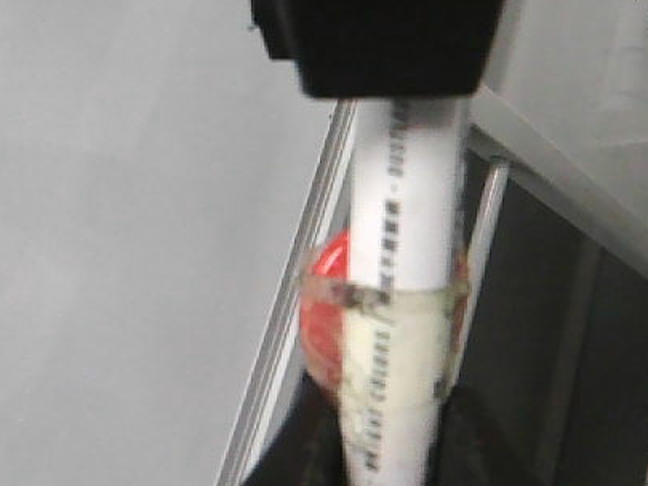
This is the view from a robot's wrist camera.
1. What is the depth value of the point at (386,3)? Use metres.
0.073 metres.
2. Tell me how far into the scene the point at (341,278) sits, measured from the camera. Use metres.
0.102 metres.
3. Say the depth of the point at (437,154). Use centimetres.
8.9 centimetres.
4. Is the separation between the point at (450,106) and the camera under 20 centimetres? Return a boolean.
True
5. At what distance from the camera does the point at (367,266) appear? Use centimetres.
9.5 centimetres.
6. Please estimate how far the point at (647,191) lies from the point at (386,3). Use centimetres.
45.4 centimetres.
